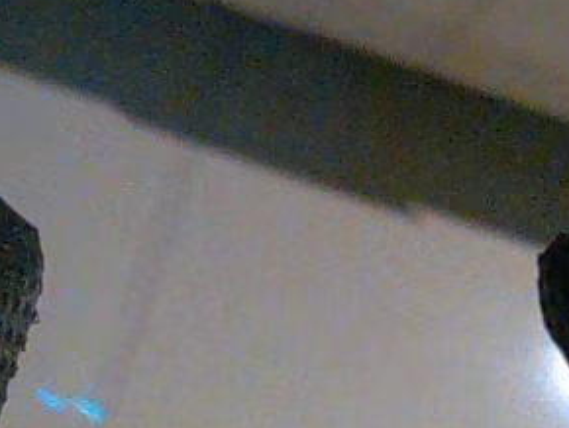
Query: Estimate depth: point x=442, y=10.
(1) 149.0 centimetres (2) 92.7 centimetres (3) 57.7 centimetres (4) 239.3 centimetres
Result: (3)
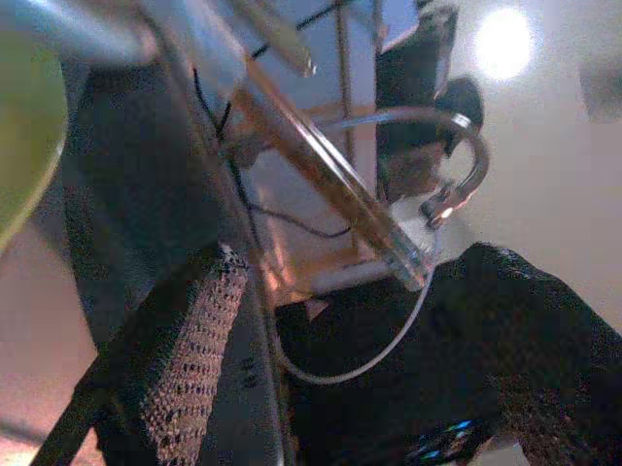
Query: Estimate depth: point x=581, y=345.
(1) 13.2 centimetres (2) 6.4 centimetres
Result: (2)
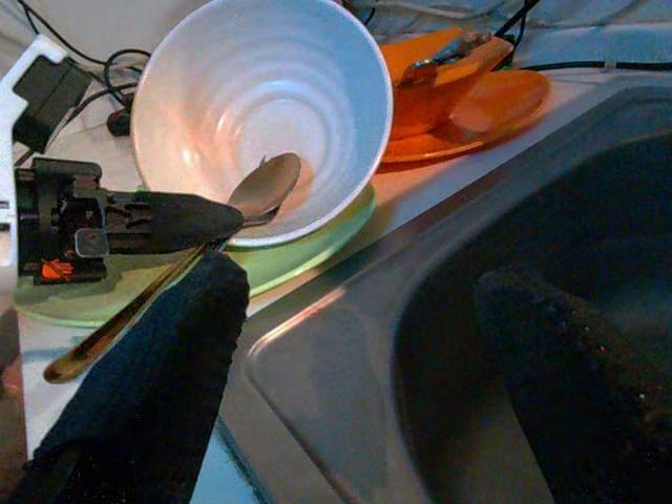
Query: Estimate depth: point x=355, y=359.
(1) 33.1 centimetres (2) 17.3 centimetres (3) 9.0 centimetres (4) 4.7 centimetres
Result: (2)
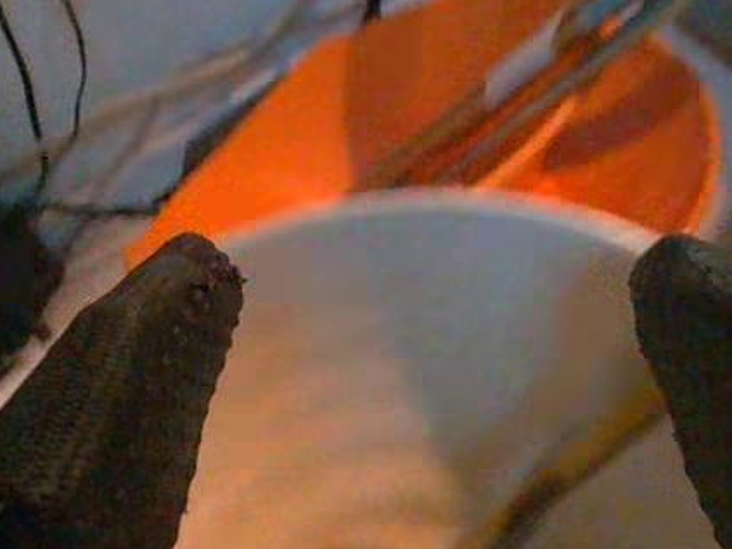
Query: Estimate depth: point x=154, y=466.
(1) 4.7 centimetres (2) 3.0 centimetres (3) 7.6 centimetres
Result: (3)
